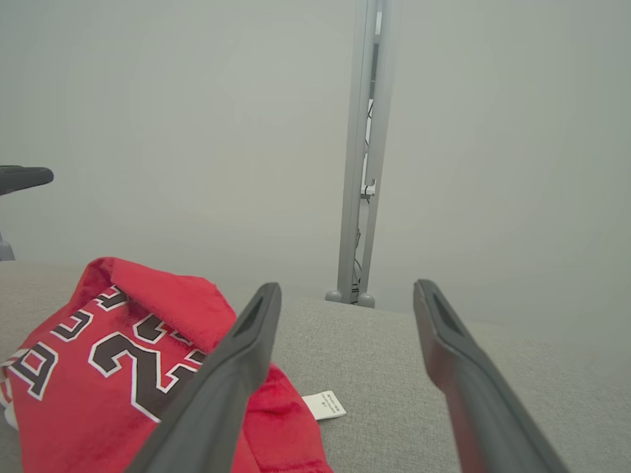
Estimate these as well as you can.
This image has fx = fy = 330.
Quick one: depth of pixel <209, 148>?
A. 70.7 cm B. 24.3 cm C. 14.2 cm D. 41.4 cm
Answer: A. 70.7 cm
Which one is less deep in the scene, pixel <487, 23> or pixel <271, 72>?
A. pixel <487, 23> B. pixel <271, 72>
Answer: A. pixel <487, 23>
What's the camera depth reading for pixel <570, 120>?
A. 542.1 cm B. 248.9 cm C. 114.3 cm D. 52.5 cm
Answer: D. 52.5 cm
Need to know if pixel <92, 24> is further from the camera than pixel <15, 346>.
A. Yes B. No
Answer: A. Yes
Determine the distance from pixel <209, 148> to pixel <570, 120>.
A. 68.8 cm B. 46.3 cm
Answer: A. 68.8 cm
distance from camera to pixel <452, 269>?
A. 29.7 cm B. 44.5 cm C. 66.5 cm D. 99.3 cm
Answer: C. 66.5 cm
